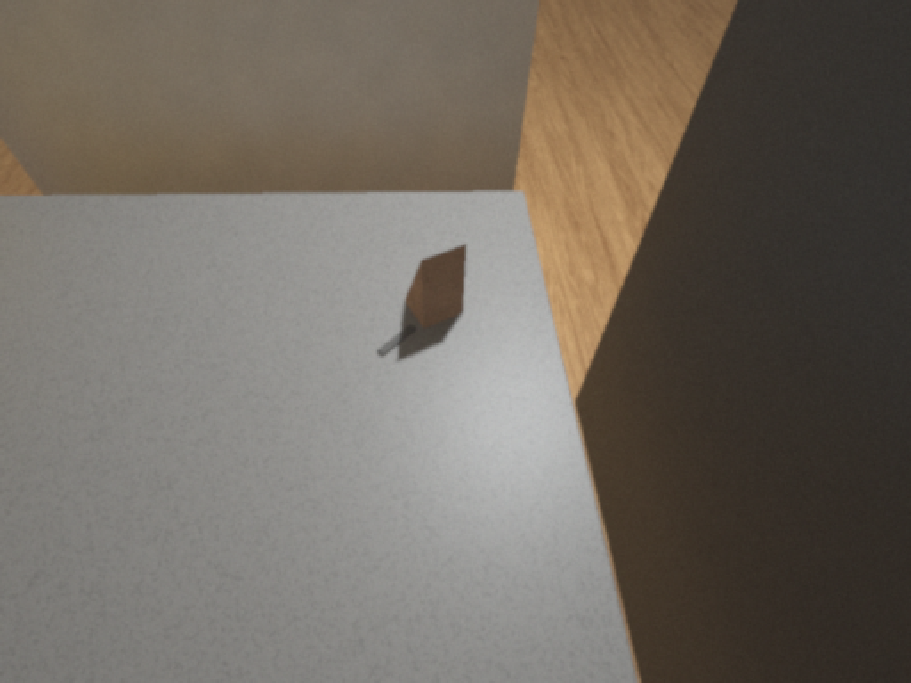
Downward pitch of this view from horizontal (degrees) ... 51 degrees
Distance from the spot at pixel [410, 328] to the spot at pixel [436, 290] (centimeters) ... 7.6 centimetres
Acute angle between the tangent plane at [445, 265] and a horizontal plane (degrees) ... 90 degrees
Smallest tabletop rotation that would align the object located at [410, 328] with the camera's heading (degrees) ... 40 degrees
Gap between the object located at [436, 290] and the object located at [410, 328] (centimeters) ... 1.1 centimetres
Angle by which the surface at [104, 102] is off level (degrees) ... 90 degrees
